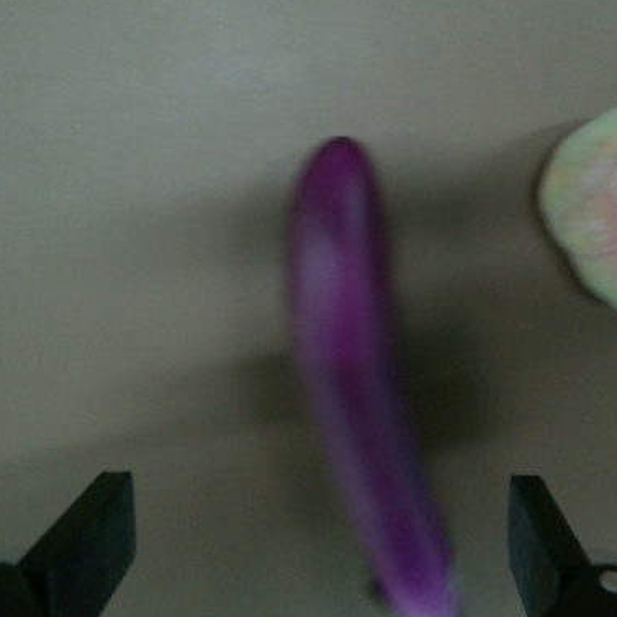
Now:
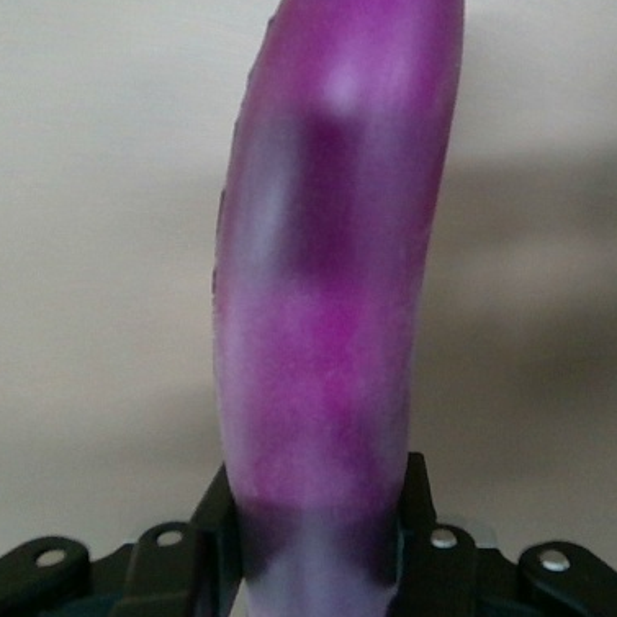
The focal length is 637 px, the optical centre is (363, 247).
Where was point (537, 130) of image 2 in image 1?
[411, 186]
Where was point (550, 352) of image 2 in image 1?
[441, 352]
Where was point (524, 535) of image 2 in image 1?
[439, 500]
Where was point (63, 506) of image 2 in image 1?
hidden
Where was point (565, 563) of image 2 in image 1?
on the gripper
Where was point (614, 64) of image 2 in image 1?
[460, 134]
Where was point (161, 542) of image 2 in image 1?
on the gripper
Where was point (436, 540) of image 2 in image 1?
on the gripper
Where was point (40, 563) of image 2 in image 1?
on the gripper
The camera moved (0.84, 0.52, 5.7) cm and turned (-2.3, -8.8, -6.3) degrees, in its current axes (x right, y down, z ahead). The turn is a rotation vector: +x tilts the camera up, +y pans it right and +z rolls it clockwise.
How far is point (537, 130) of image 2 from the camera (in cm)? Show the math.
Same point in image 1: (411, 186)
Lens distortion: small
Corrected for the turn = (411, 186) rotated by (2.3, 8.8, 6.3) degrees = (520, 170)
Parallax in y = 170 - 130 = 40 px
Pixels from centre = 170 - 247 = -77 px
Depth = (focal length * move down - pixels from centre * move ahead) / parallax = (637 * 0.52 - (-77) * 5.7) / 40 = (331.24 - (-438.9)) / 40 = 770.14 / 40 = 19.3 cm
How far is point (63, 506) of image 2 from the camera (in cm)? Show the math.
Same point in image 1: hidden, so can't triangulate
Depth by eye ~ 23.4 cm
